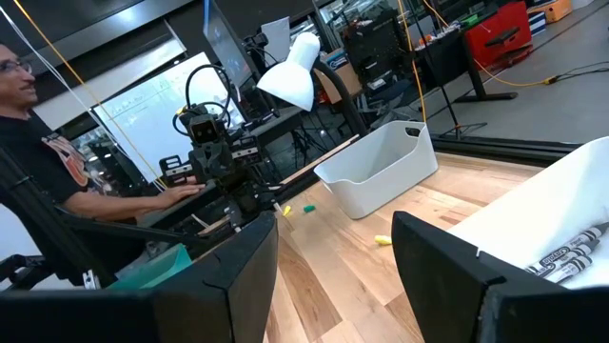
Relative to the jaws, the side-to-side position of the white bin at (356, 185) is 6.1 cm to the right.
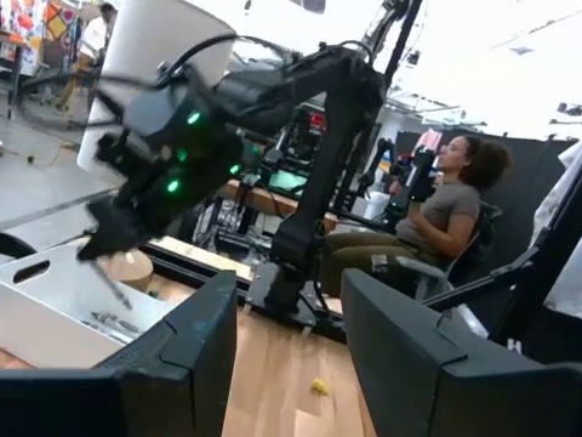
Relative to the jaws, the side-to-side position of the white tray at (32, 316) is 23.9 cm to the left.
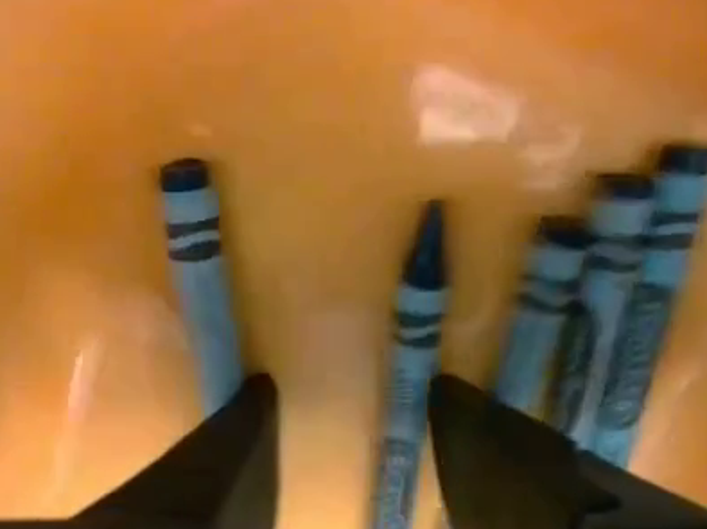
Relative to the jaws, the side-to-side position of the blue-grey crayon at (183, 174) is 3.0 cm to the left.
